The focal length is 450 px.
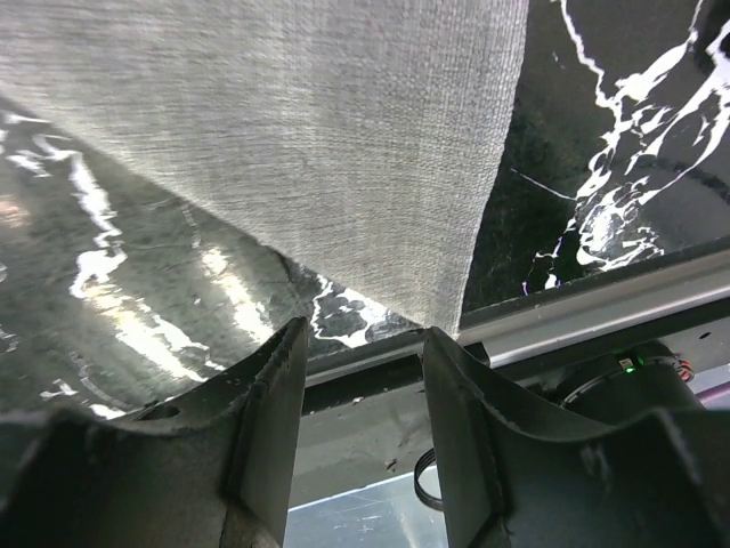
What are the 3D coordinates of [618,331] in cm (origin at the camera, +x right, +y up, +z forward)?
(12.9, -2.7, 23.0)

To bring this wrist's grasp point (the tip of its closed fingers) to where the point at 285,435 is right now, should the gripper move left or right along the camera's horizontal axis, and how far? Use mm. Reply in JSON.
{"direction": "left", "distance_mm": 19}

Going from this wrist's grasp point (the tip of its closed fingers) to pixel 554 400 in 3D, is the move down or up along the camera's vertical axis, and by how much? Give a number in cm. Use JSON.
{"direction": "down", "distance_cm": 4.6}

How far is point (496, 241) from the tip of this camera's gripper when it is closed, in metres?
0.058

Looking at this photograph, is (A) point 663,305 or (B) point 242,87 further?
(A) point 663,305

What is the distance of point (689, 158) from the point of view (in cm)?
15.0

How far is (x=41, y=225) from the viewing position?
0.113m

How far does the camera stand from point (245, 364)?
108 mm

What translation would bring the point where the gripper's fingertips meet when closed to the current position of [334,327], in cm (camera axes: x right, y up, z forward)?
(-1.2, 0.1, 2.4)

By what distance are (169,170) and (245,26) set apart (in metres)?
0.040

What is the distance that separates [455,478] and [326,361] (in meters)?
0.102

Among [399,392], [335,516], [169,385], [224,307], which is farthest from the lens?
[335,516]

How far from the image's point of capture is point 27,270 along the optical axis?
0.400 ft

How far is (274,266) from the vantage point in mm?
143

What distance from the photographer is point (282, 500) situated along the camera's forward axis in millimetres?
110

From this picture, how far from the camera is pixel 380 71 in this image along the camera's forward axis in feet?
0.343

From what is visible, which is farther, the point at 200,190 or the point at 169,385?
the point at 169,385

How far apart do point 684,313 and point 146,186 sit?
0.254m

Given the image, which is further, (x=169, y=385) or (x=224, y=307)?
(x=169, y=385)

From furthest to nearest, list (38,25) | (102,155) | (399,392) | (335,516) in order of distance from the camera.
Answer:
(335,516) > (399,392) > (102,155) > (38,25)

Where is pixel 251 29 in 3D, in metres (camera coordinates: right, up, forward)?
(-0.024, 0.052, 0.092)

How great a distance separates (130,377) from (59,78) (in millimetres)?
113

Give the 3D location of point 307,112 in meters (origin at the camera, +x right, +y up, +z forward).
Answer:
(-0.015, 0.040, 0.108)

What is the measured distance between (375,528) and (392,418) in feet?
0.693

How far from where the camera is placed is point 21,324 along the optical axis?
13.6 cm

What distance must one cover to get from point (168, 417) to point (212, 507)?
0.019 meters

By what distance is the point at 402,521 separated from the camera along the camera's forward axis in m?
0.395
